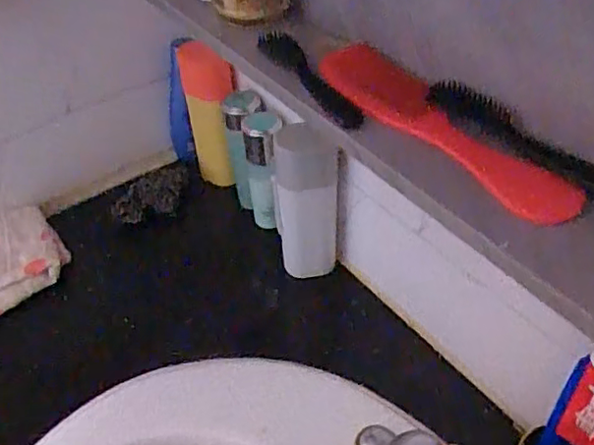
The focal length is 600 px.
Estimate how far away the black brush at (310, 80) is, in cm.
45.9
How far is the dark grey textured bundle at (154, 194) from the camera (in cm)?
78.4
